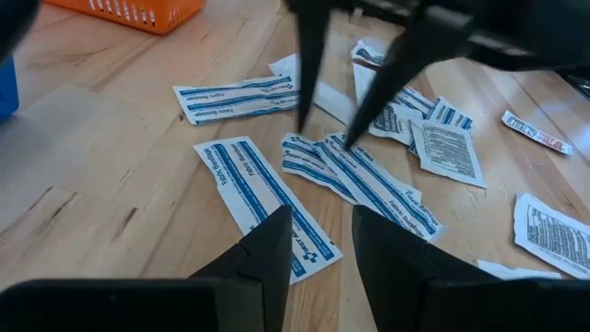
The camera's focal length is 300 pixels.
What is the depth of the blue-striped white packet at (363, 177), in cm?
17.3
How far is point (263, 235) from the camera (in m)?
0.079
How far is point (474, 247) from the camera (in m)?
0.156
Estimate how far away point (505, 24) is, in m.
0.124
